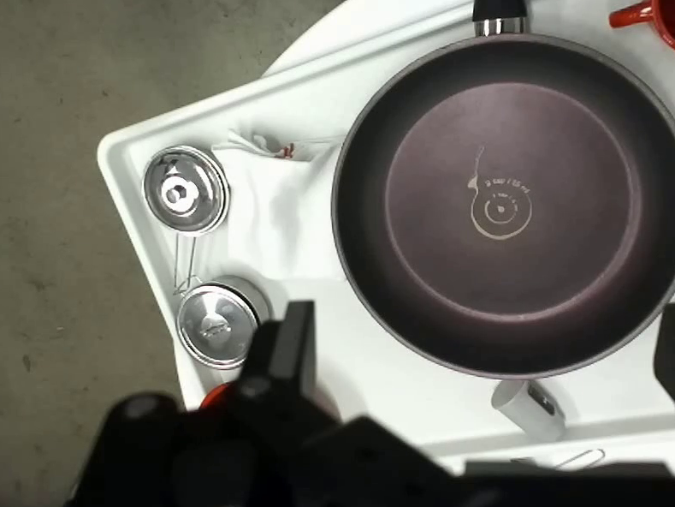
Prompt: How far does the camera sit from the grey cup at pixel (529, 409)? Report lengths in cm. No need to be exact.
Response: 64 cm.

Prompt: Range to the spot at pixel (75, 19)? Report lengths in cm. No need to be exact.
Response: 154 cm.

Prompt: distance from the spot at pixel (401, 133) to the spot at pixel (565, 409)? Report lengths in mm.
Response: 342 mm.

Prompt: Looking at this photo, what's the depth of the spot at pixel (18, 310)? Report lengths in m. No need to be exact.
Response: 1.93 m.

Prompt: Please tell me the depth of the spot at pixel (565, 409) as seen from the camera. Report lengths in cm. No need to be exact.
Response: 66 cm.

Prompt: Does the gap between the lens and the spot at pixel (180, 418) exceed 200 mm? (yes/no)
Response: No.

